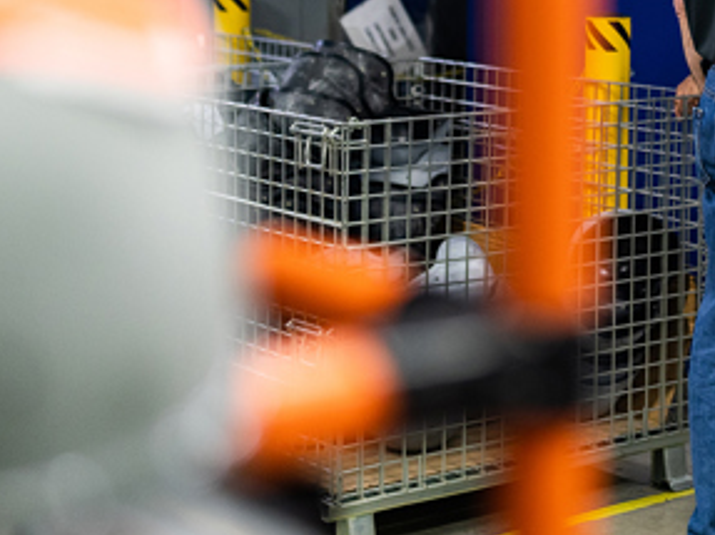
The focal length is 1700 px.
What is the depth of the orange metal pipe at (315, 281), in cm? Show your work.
Endpoints: (241, 259), (406, 295)
Actual span ~ 11.6 cm
Apparent span = sqrt((406 - 241)**2 + (295 - 259)**2) = 169 px
Distance = focal length * actual span / apparent span = 1700 * 11.6 / 169 = 116.7 cm
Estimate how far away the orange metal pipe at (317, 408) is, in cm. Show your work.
Endpoints: (236, 398), (396, 398)
Actual span ~ 9.0 cm
Apparent span = 396 - 236 = 160 px
Distance = focal length * actual span / apparent span = 1700 * 9.0 / 160 = 95.6 cm
